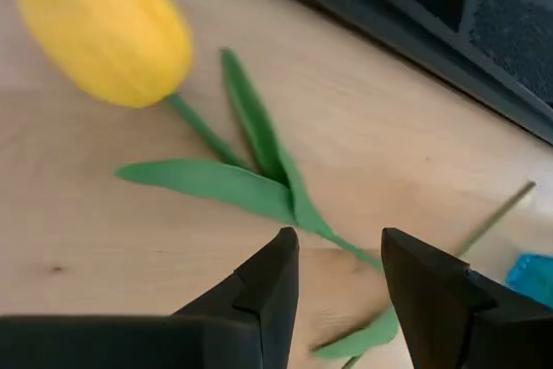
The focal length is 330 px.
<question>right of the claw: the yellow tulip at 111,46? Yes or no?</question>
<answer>no</answer>
